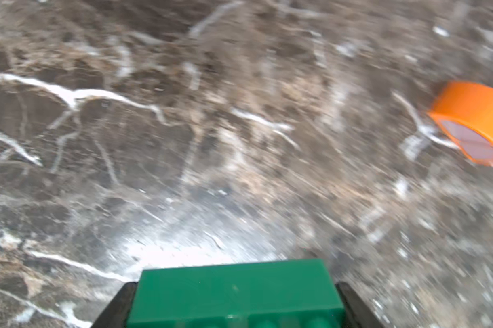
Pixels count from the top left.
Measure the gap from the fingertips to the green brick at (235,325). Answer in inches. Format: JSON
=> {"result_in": 0.7}
